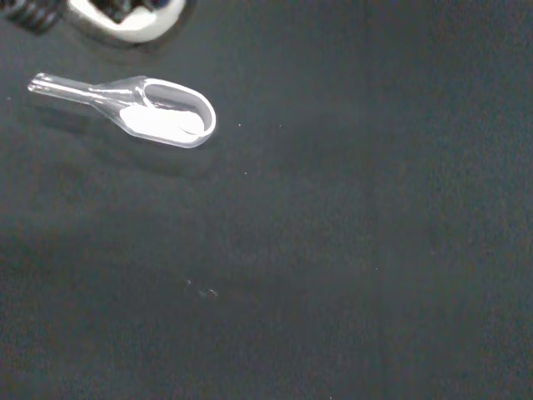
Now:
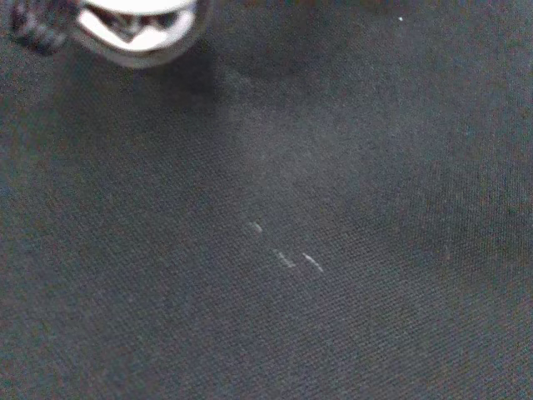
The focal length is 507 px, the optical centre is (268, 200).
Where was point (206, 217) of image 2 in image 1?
[169, 280]
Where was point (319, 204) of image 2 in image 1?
[216, 267]
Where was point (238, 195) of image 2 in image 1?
[181, 269]
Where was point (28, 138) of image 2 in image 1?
[94, 260]
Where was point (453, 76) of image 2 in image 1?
[274, 197]
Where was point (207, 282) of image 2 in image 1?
[173, 306]
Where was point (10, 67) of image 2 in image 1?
[81, 232]
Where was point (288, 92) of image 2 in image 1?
[198, 219]
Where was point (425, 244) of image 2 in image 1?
[263, 277]
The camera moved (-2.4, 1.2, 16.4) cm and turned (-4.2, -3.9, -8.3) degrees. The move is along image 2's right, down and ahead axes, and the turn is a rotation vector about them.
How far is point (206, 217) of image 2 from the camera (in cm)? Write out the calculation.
Same point in image 1: (169, 280)
Lens distortion: small
Without the rotation = (169, 280) rotated by (4.2, 3.9, 8.3) degrees = (197, 229)
Shift in y = 229 - 217 = 12 px
Pixels from centre = 229 - 200 = 29 px
Depth = (focal length * move down - pixels from centre * move ahead) / shift = (507 * 1.2 - 29 * 16.4) / 12 = (608.4 - 475.6) / 12 = 132.8 / 12 = 11.1 cm
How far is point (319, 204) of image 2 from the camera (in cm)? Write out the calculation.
Same point in image 1: (216, 267)
Lens distortion: small
Without the rotation = (216, 267) rotated by (4.2, 3.9, 8.3) degrees = (244, 224)
Shift in x = 244 - 319 = -75 px
Pixels from centre = 244 - 268 = -24 px
Depth = (focal length * move right - pixels from centre * move ahead) / shift = (507 * (-2.4) - (-24) * 16.4) / (-75) = (-1216.8 - (-393.6)) / (-75) = -823.2 / (-75) = 11.0 cm
